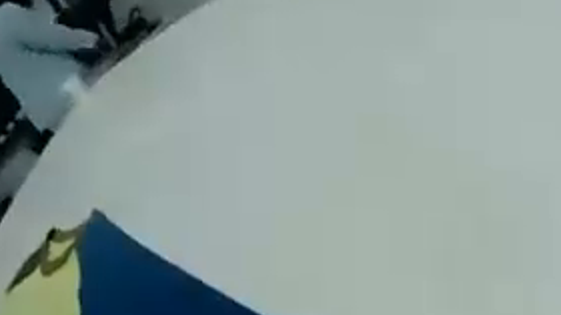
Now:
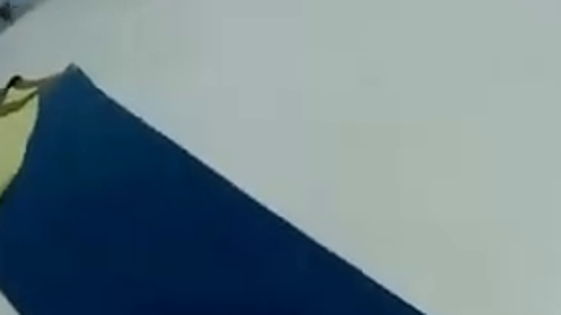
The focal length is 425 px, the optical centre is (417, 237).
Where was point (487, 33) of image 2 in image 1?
[450, 43]
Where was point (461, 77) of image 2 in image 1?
[434, 105]
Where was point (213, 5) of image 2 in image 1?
[199, 104]
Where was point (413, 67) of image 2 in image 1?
[387, 111]
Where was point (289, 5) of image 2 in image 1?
[264, 82]
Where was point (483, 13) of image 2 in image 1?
[442, 21]
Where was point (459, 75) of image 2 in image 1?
[431, 104]
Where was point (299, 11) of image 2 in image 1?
[274, 85]
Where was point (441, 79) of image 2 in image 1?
[415, 115]
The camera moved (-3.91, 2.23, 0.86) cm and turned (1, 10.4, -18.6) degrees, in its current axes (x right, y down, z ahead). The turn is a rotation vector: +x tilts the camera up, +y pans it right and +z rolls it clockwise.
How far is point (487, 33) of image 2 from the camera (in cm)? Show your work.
In image 1: (450, 43)
Lens distortion: too large to triangulate
Depth ≈ 30.6 cm
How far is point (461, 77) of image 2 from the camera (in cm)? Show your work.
In image 1: (434, 105)
Lens distortion: too large to triangulate
Depth ≈ 25.7 cm
